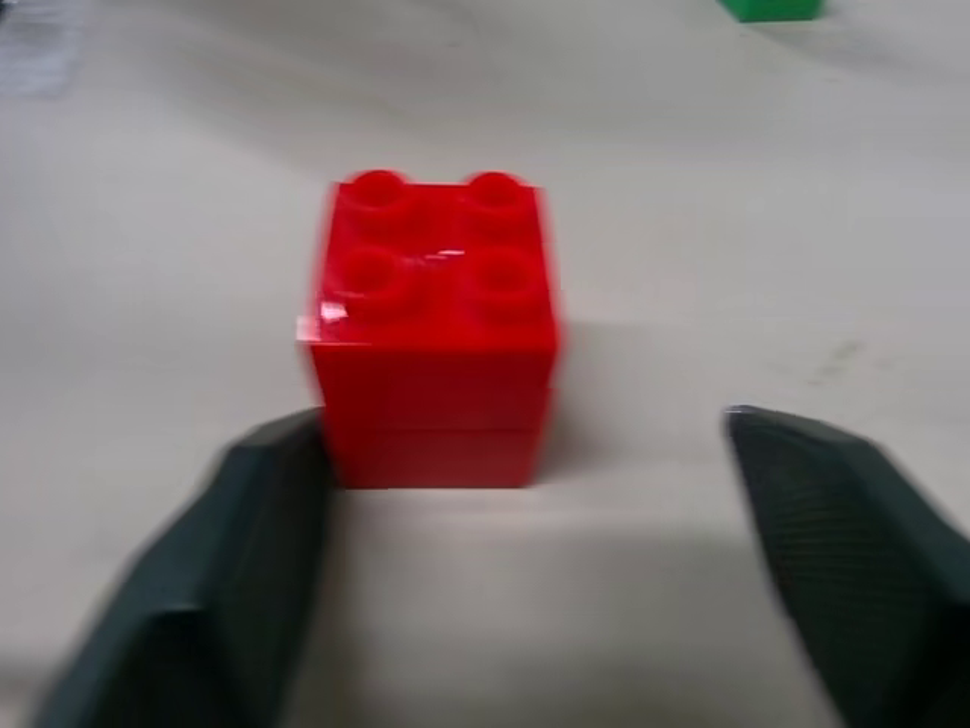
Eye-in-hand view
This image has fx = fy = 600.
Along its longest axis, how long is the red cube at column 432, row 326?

0.046 m

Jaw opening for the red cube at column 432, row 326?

0.031 m

